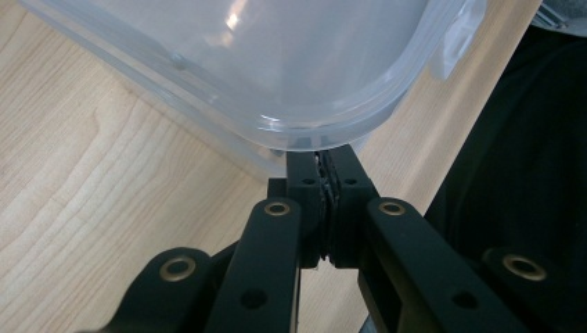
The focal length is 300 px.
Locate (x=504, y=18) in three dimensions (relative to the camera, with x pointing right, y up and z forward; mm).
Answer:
(201, 141, 284)

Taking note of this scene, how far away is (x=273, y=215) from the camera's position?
76 millimetres

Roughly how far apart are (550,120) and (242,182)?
0.256 m

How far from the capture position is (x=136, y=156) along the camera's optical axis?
22.4 cm

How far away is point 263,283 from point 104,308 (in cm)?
21.1

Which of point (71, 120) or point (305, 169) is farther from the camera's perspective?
point (71, 120)

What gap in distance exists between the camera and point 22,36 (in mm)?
226

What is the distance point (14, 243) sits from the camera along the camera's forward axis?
20.5 cm

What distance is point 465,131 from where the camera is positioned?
0.860 ft

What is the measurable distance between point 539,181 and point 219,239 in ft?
0.804

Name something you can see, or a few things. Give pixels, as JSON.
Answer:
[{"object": "box", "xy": [277, 63]}]

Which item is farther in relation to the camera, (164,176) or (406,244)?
(164,176)

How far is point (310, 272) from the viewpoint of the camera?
0.228 m

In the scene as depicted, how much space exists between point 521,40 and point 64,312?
0.465 meters

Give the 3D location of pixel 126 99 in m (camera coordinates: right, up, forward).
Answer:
(-0.128, 0.052, 0.229)

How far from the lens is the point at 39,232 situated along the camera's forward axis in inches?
8.19

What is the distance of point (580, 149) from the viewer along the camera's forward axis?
0.215 meters

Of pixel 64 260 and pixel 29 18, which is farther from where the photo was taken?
pixel 29 18
